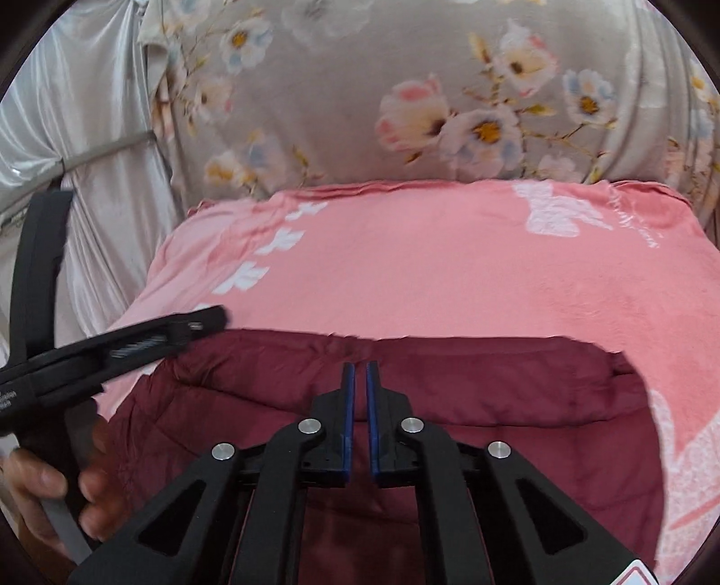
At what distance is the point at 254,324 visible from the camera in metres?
0.373

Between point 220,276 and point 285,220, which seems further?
point 285,220

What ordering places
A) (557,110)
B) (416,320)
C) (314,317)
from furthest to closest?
(557,110) → (314,317) → (416,320)

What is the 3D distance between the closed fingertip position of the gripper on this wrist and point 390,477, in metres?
0.068

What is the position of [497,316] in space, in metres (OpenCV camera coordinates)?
(0.150, 0.015, 0.282)

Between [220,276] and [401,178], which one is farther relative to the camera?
[401,178]

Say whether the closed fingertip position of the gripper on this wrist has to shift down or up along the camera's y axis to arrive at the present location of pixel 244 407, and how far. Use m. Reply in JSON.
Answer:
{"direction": "down", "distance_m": 0.049}

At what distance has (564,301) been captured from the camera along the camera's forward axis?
267mm

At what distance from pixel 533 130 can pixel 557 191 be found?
159 millimetres

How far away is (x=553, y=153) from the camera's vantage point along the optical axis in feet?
1.630

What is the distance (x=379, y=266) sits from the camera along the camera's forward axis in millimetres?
428

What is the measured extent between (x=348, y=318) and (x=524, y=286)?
0.227 meters

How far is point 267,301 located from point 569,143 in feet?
2.506

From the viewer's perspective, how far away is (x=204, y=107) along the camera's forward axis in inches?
21.79

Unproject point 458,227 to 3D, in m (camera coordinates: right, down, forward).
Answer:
(0.174, -0.135, 0.469)

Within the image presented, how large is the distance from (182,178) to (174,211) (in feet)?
0.348

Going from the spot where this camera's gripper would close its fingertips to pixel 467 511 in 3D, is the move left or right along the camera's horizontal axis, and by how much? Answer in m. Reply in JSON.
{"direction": "right", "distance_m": 0.021}

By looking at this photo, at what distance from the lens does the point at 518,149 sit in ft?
1.736

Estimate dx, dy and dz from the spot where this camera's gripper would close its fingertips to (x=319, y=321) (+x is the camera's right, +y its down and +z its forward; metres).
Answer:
(-0.055, -0.013, 0.221)

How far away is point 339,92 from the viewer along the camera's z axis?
49.3 centimetres

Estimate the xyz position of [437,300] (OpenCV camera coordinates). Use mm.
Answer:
(92, -2, 332)

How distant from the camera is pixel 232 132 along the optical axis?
0.613m

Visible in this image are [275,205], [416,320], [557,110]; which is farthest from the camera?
[275,205]

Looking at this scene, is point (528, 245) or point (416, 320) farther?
point (528, 245)

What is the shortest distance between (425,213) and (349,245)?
17.2cm

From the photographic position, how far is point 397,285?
378 mm

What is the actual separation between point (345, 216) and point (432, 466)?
60.9cm
